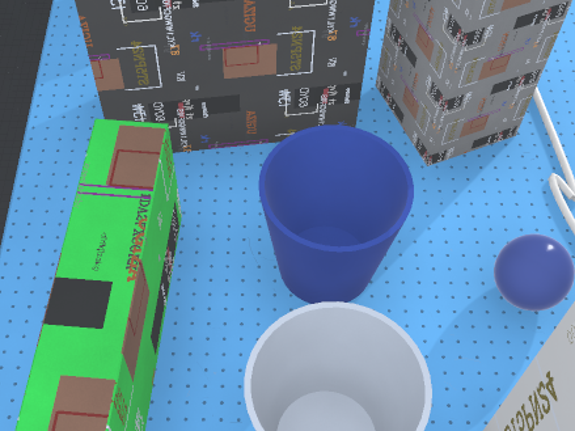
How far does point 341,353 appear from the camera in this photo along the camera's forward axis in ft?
1.33

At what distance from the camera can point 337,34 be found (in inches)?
17.97

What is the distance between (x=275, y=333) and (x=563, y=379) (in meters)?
0.13

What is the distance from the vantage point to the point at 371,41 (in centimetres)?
58.1

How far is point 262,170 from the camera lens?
0.42 metres

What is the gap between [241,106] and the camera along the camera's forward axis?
1.622 ft

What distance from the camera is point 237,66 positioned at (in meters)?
0.47

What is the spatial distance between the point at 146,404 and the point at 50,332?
84mm

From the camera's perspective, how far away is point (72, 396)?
340mm

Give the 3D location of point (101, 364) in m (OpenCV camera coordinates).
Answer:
(-0.080, 0.064, 0.348)

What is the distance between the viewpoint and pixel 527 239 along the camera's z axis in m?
0.45

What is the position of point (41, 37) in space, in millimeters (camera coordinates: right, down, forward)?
(-500, -361, 1659)

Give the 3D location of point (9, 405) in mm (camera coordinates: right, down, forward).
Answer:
(-147, 101, 427)

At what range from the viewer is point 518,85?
488mm

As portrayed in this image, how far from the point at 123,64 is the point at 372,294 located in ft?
0.62
